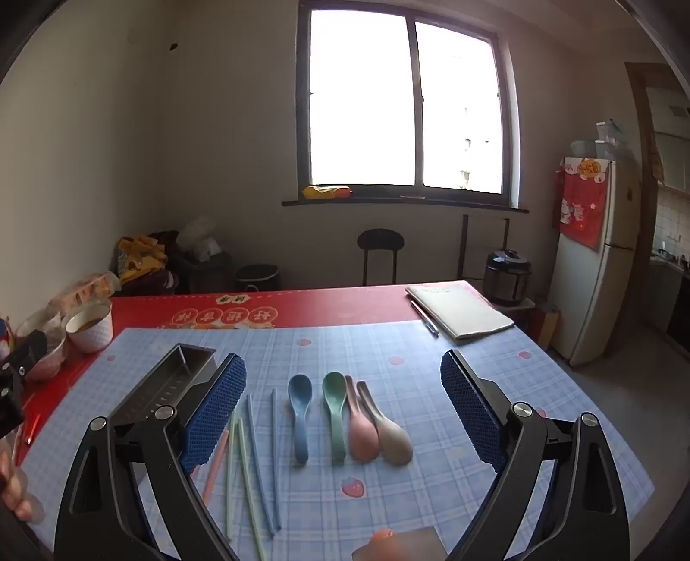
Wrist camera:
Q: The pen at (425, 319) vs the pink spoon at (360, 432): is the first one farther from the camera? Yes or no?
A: yes
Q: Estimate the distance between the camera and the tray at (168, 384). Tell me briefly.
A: 37.5 cm from the camera.
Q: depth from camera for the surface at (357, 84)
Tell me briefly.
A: Depth: 122.9 cm.
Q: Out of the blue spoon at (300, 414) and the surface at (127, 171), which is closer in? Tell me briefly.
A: The blue spoon at (300, 414), it seems.
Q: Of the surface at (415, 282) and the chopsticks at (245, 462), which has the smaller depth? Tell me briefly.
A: The chopsticks at (245, 462) are nearer the lens.
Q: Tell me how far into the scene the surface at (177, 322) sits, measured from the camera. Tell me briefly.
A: 58.1 cm from the camera.
